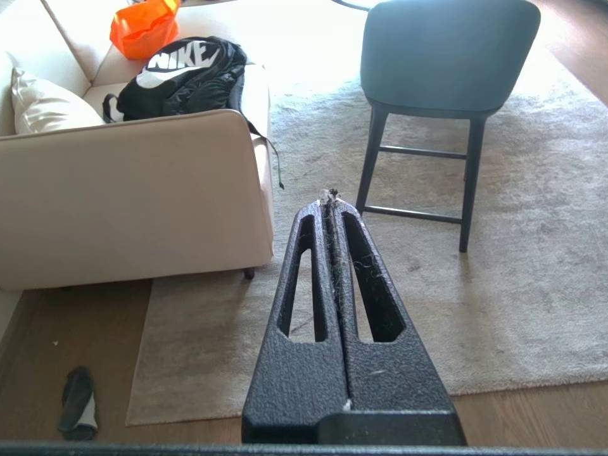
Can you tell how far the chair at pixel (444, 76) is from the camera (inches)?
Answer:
Estimated at 38.9 in.
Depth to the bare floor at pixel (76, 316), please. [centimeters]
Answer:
Approximately 132.0 cm.
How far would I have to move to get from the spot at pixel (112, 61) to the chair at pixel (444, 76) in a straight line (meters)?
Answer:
About 1.280 m.
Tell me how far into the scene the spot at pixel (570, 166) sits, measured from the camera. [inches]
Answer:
That's 64.3 in.
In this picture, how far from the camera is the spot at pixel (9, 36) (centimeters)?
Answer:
Close to 114.0 cm.
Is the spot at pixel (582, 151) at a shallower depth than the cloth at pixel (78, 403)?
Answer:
no
